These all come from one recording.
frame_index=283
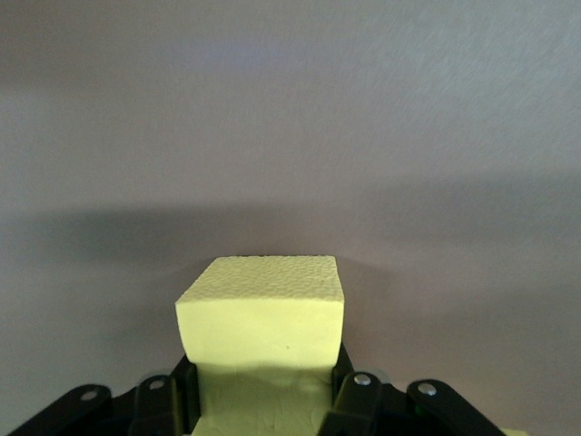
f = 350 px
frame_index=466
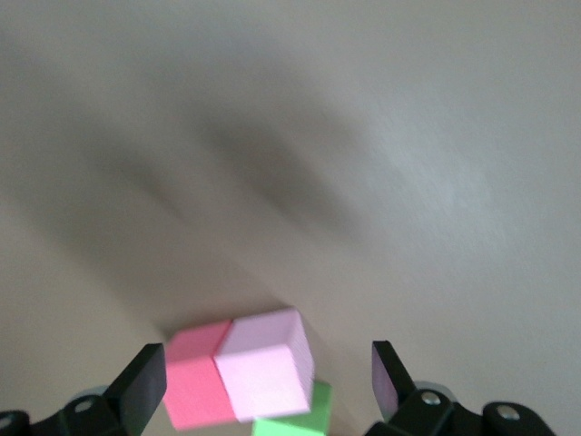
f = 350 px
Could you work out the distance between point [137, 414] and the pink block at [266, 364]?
In the real scene, point [137, 414] and the pink block at [266, 364] are separated by 6.3 in, point to point.

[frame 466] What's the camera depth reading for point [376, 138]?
Point [376, 138] is at a depth of 10.9 in.

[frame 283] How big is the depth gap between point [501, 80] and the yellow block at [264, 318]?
Relative to the camera, point [501, 80] is deeper than the yellow block at [264, 318] by 1.6 in.

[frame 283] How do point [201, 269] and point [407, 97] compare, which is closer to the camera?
Comparing point [201, 269] and point [407, 97], the smaller distance from the camera belongs to point [407, 97].

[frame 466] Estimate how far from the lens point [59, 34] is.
Point [59, 34] lies at roughly 11.5 in from the camera.

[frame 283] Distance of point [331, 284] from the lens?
Point [331, 284] has a depth from the camera of 5.2 in.

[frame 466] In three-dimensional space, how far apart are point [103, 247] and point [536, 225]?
A string stretched from point [103, 247] to point [536, 225] would measure 14.9 in.

